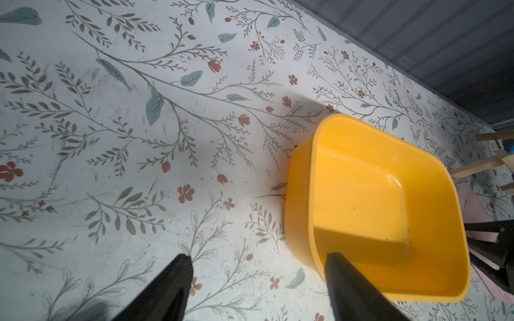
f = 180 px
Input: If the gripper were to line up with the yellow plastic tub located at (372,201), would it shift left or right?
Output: Right
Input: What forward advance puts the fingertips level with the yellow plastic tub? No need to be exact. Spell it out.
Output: Fifteen centimetres
